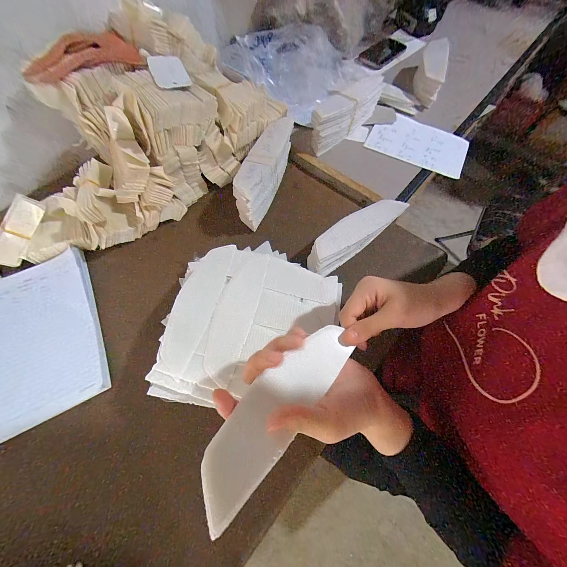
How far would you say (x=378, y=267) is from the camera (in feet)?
1.373

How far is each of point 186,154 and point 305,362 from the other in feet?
1.284

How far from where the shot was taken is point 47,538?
0.879 feet

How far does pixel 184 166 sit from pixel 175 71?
15.1cm

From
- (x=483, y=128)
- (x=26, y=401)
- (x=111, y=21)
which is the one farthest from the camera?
(x=483, y=128)

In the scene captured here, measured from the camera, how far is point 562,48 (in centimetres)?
87.5

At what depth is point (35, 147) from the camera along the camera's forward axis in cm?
44.9

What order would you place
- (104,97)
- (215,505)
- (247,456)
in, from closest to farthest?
(215,505) → (247,456) → (104,97)

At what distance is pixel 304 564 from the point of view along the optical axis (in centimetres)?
77.6

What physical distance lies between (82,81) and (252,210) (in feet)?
0.967

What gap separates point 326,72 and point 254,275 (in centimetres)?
59.8

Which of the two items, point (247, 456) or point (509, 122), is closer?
point (247, 456)

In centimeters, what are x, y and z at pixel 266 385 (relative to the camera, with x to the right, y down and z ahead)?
(-1.4, 8.2, 19.5)

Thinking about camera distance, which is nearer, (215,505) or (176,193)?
(215,505)

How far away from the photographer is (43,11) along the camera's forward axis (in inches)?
16.91

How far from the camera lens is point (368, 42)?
691 millimetres

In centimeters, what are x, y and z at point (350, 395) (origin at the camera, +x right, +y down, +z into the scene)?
(5.6, 9.4, 20.3)

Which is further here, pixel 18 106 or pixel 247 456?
pixel 18 106

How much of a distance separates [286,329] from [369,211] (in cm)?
25.1

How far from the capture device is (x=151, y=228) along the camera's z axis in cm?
43.7

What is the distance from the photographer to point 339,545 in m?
0.800

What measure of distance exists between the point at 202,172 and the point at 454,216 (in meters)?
1.401

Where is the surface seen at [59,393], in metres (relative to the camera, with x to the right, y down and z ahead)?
(-0.301, 0.148, 0.326)
